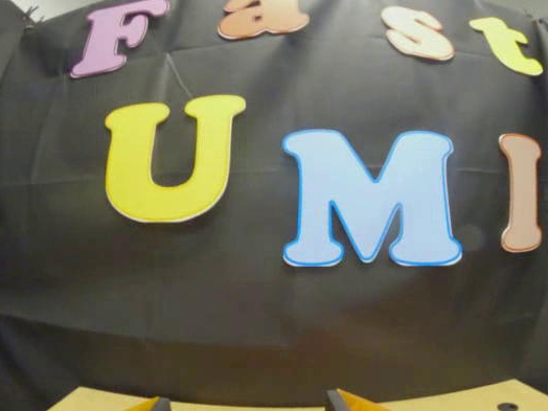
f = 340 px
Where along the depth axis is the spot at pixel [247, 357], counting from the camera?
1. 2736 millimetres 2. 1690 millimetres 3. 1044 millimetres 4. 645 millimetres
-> 4.
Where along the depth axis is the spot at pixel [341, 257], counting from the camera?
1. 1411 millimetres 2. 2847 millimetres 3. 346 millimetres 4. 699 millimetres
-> 4.
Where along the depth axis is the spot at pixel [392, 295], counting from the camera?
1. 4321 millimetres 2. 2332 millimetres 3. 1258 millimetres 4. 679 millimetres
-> 4.
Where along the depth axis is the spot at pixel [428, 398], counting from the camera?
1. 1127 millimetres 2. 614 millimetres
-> 2.
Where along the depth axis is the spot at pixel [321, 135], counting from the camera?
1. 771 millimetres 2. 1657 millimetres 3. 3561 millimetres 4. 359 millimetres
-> 1.
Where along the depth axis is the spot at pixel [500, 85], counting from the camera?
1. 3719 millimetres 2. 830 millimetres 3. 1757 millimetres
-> 2.
